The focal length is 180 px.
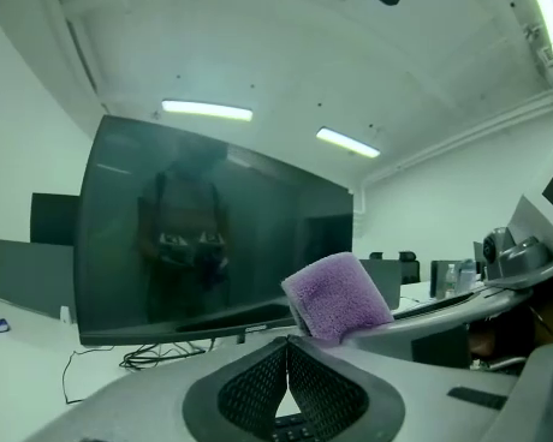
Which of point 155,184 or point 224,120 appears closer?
point 155,184

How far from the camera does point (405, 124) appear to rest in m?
2.712

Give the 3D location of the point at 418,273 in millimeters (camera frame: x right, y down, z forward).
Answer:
(2314, 785, 2408)

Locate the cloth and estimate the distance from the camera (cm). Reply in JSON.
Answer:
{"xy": [336, 297], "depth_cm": 10.7}

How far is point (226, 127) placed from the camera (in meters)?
3.221

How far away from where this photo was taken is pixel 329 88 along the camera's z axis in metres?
2.385

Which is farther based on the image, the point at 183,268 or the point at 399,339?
the point at 183,268

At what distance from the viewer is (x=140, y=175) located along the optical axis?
24.6cm

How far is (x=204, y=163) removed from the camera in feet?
1.004

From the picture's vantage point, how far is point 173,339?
0.235 metres

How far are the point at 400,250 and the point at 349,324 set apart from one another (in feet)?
12.198

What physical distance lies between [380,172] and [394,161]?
1.294 feet

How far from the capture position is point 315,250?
427 millimetres

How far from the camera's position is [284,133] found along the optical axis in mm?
3368

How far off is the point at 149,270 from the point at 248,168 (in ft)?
0.818

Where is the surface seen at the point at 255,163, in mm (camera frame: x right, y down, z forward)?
(-42, -115, 363)

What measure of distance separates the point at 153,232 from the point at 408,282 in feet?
10.678

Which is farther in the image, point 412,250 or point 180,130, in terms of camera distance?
point 412,250
